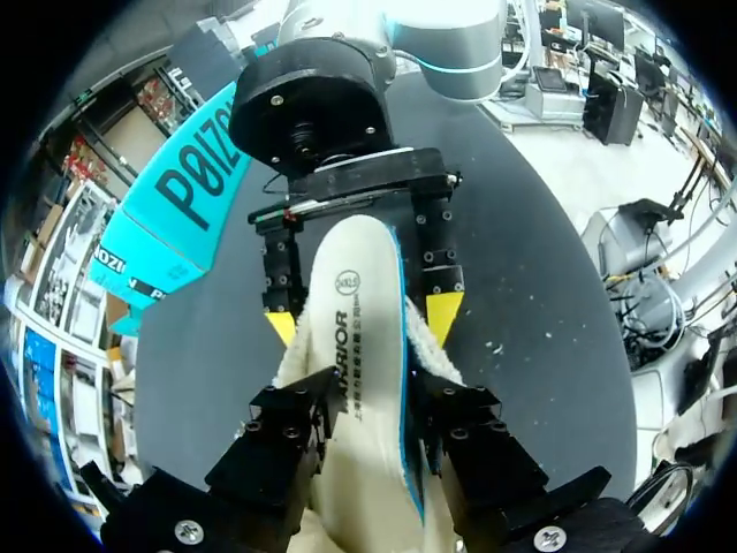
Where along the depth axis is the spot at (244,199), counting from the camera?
30 centimeters
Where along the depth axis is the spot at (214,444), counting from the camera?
16 centimeters
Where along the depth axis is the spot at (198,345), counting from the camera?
21 centimeters
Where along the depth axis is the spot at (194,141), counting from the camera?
24 centimeters
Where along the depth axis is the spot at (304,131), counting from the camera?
9 centimeters
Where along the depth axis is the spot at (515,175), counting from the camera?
19 centimeters
